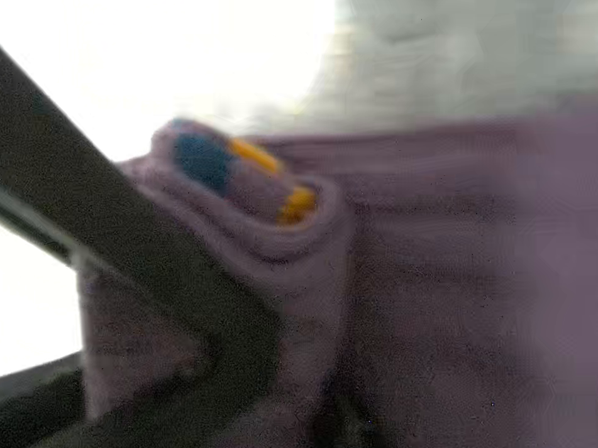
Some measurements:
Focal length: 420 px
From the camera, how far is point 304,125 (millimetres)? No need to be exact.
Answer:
98
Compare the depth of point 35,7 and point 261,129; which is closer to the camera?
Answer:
point 261,129
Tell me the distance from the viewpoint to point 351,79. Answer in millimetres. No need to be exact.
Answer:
92
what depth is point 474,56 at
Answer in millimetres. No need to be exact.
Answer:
83
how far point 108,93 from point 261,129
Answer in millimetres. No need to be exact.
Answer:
54
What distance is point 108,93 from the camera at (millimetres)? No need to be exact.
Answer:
120
